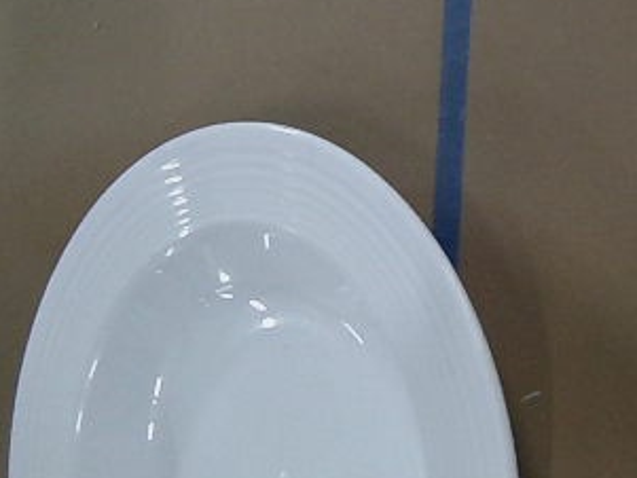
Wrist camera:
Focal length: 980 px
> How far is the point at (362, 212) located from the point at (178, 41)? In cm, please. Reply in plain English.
Straight-line distance, the point at (362, 212) to the point at (178, 41): 15.5 cm.
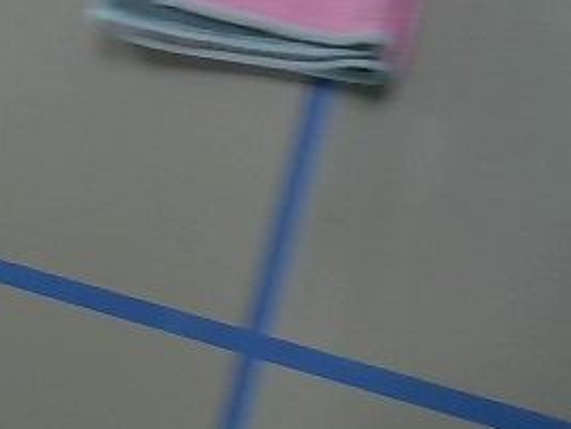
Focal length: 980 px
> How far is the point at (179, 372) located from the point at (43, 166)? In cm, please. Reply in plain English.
Straight-line distance, the point at (179, 372) to the point at (43, 166): 11.1 cm.
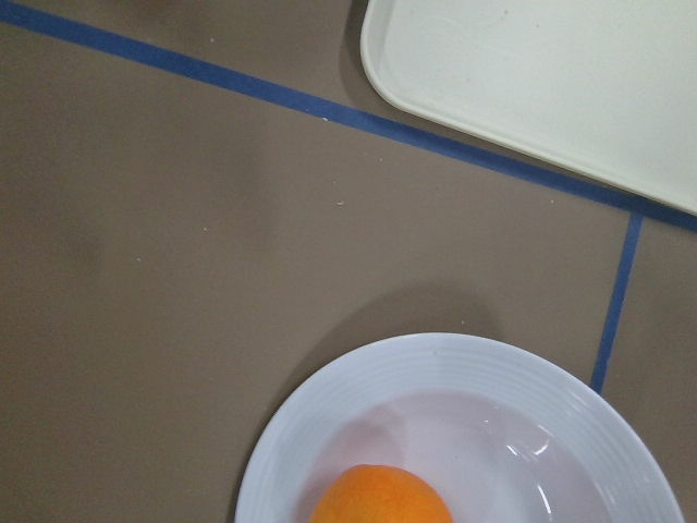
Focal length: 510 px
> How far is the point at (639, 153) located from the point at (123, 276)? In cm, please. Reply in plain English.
Straight-line distance, the point at (639, 153) to the point at (123, 276): 31.4 cm.
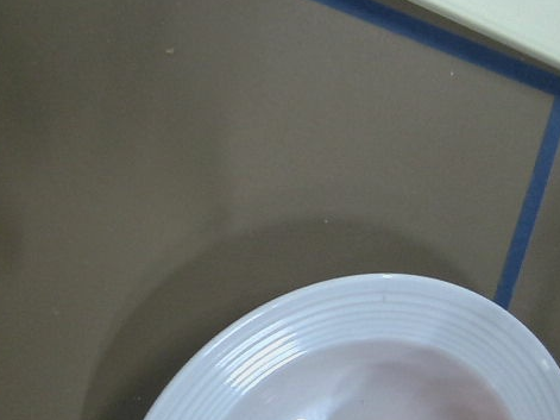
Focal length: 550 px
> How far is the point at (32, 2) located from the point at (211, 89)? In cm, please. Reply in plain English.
Straight-line distance, the point at (32, 2) to the point at (211, 89): 7.9 cm.
